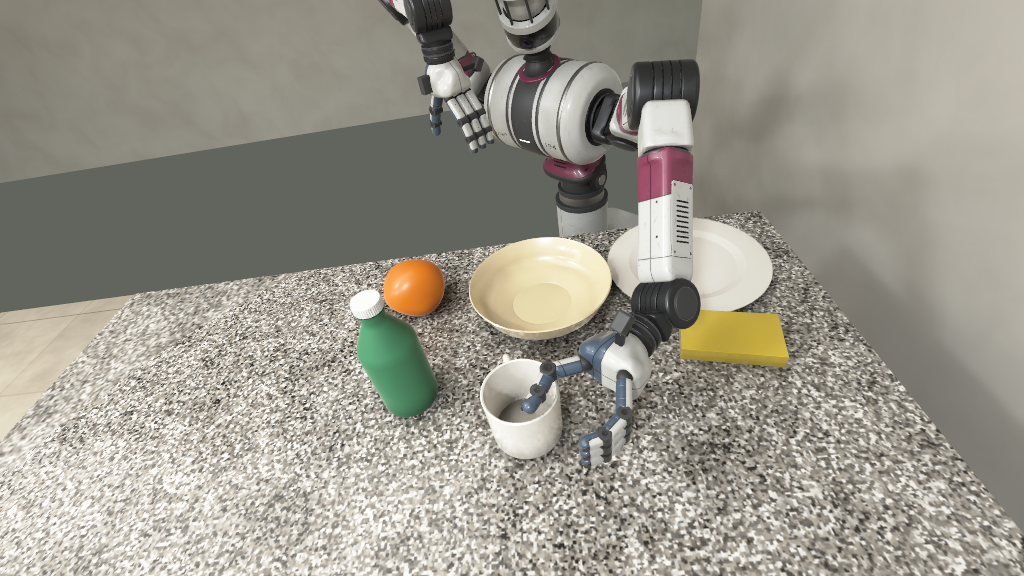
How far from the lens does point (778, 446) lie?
1.955ft

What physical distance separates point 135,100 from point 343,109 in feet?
6.40

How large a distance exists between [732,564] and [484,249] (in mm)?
725

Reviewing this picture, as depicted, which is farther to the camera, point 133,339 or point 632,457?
point 133,339

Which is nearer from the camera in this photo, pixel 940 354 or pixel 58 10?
pixel 940 354

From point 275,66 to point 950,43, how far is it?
15.462 ft

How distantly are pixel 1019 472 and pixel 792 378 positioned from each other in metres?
0.50

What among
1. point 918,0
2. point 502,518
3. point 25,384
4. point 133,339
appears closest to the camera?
point 502,518

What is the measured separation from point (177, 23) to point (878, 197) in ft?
16.81

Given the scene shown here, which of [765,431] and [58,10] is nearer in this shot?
[765,431]

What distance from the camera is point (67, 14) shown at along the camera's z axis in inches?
150.21

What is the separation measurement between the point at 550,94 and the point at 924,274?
86.4 centimetres

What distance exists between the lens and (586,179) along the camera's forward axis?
1258mm

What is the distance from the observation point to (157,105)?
432.4 cm

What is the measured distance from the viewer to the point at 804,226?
1310mm

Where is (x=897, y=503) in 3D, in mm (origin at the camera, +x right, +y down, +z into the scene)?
(451, 252, 526)

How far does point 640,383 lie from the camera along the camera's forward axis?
1.807 ft

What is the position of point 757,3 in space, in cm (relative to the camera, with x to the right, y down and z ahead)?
(77.0, -89.3, 141.2)

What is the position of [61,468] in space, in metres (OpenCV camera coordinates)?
(-0.746, 0.299, 0.745)

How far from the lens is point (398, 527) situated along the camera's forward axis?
592 millimetres

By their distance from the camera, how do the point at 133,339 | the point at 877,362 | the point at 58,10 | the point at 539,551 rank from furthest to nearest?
the point at 58,10
the point at 133,339
the point at 877,362
the point at 539,551

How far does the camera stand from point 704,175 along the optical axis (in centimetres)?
203.7

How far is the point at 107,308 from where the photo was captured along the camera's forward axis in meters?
2.73
